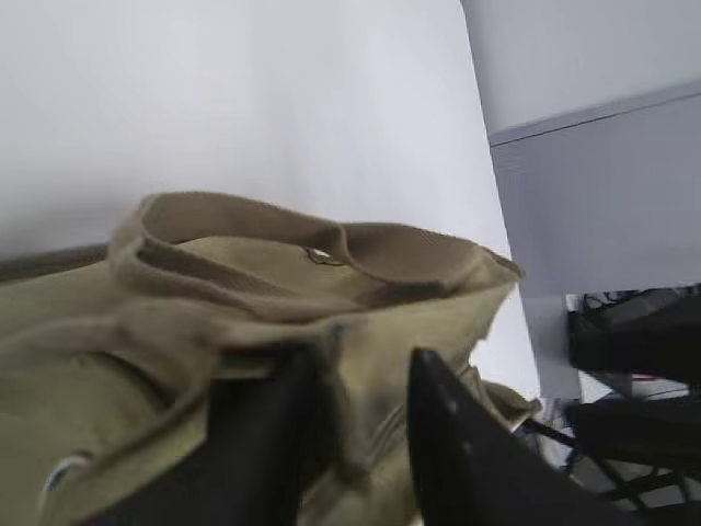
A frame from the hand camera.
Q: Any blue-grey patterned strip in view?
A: Nope.
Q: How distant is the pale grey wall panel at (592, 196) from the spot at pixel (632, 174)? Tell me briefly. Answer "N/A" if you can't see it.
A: ~0.087 m
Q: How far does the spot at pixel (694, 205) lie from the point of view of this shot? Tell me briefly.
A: Roughly 1.012 m from the viewpoint.
